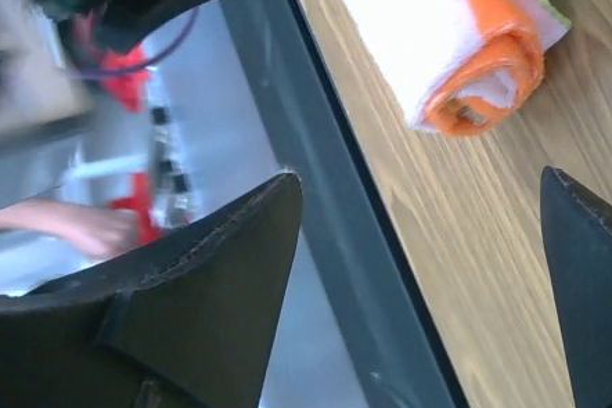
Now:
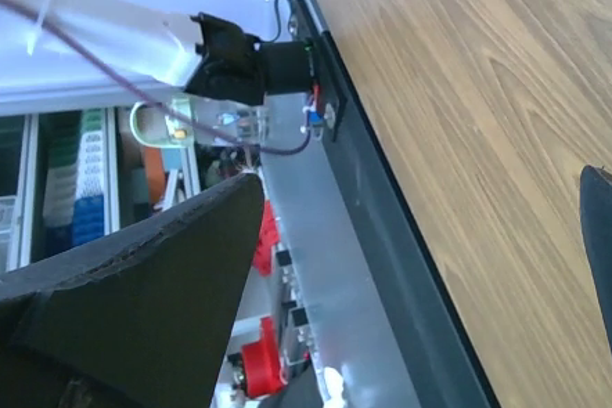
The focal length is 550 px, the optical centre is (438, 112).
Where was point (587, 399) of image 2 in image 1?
hidden
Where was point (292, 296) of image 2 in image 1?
[171, 157]
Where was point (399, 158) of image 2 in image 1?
[334, 42]
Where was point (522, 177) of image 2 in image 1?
[549, 124]
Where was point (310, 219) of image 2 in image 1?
[196, 80]
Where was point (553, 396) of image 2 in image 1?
[536, 383]
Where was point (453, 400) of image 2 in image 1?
[383, 333]
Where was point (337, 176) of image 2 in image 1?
[236, 40]
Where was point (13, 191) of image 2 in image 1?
out of view
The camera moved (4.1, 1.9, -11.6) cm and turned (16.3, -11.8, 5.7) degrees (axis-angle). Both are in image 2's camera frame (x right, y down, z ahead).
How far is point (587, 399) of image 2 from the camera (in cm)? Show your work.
Same point in image 1: hidden, so can't triangulate
Depth by eye ≈ 27.7 cm
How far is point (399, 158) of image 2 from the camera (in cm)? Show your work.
Same point in image 1: (334, 42)
Lens distortion: small
With the camera's turn undone = (334, 42) rotated by (-16.3, 11.8, -5.7) degrees = (450, 205)
Shift in x = 450 − 399 = 51 px
Pixels from centre = 450 − 438 = 12 px
Depth = (focal length × move right − pixels from centre × move ahead) ÷ shift = (550 × 4.1 − 12 × (-11.6)) ÷ 51 = (2255 − (-139.2)) ÷ 51 = 2394.2 ÷ 51 = 46.9 cm
